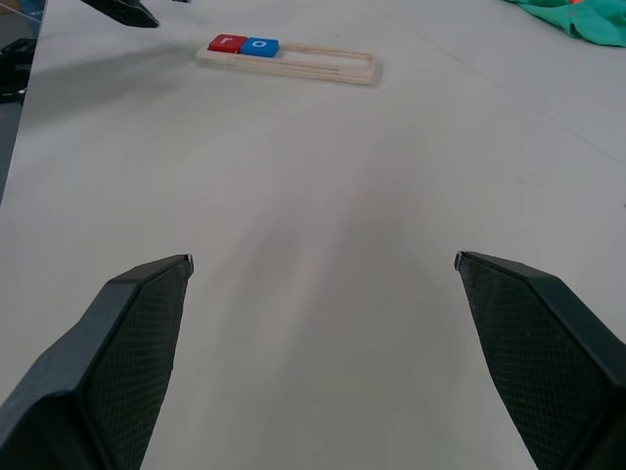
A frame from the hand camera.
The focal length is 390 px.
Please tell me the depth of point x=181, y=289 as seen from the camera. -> Roughly 9.5 centimetres.
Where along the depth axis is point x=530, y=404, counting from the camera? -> 7.0 centimetres.
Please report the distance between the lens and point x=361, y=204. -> Looks like 24.5 centimetres.
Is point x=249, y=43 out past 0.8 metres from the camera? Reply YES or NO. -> NO
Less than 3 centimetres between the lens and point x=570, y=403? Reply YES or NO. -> NO
